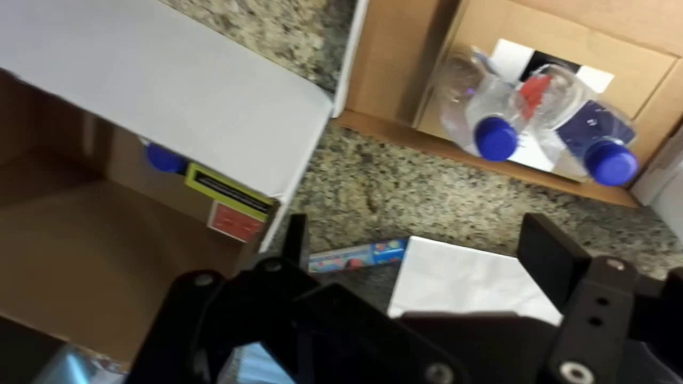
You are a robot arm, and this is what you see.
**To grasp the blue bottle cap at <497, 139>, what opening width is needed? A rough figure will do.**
0.03 m.

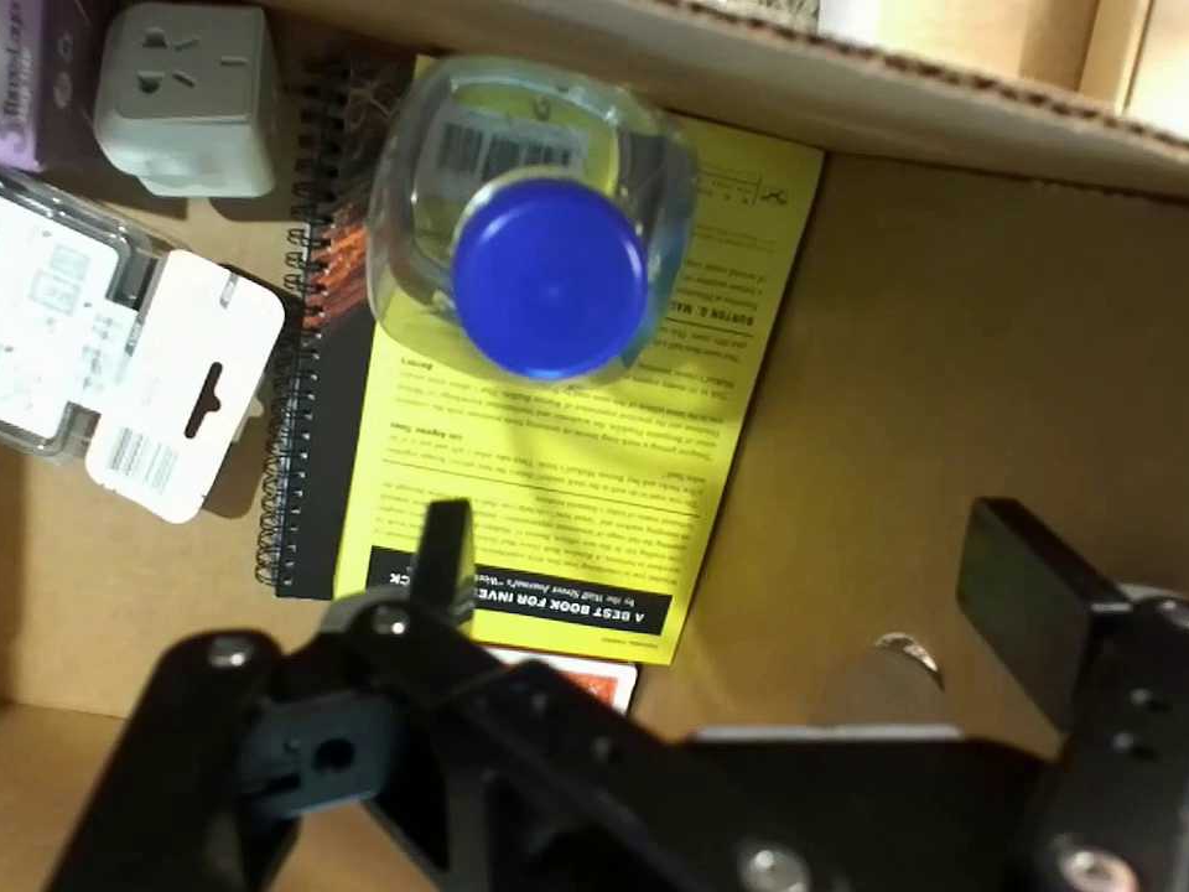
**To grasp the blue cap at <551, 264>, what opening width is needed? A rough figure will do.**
0.03 m.

